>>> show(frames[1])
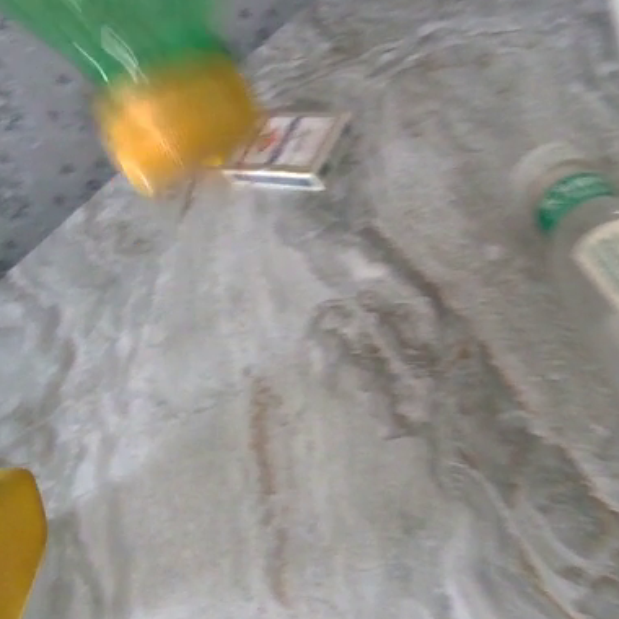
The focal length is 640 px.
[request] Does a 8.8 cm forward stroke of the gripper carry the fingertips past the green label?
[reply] Nope
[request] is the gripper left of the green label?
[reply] Yep
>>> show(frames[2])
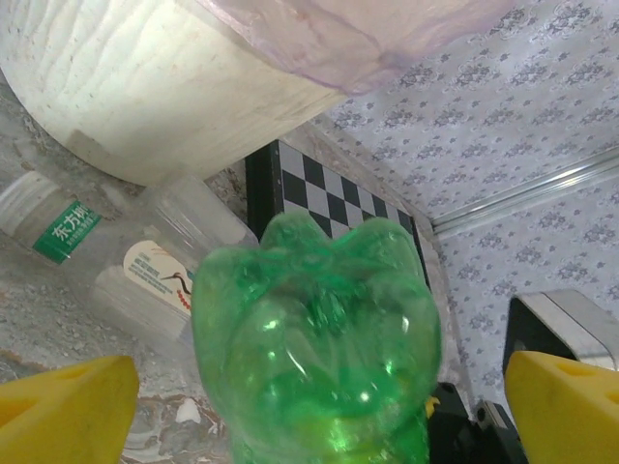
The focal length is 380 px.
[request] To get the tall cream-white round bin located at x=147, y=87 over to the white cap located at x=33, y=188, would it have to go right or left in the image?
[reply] Left
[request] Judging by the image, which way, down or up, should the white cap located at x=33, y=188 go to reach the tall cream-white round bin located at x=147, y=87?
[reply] Up
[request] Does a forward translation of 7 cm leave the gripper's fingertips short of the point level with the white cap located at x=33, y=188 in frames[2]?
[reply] Yep
